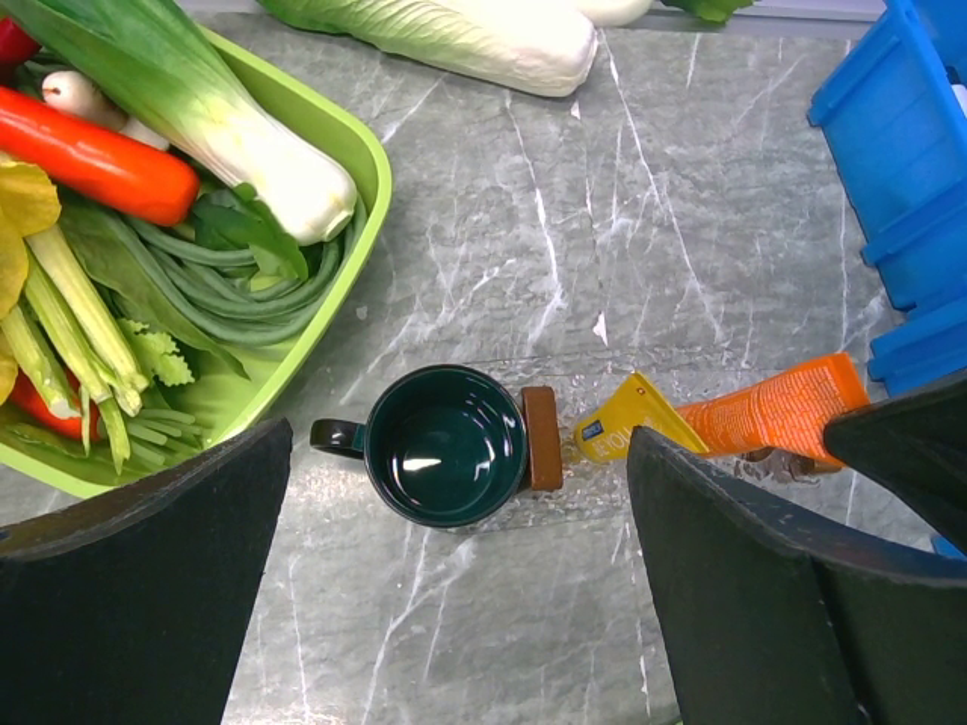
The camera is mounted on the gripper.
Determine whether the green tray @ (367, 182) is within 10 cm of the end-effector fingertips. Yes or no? no
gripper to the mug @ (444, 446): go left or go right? left
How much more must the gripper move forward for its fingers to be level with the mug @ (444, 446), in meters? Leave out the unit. 0.128
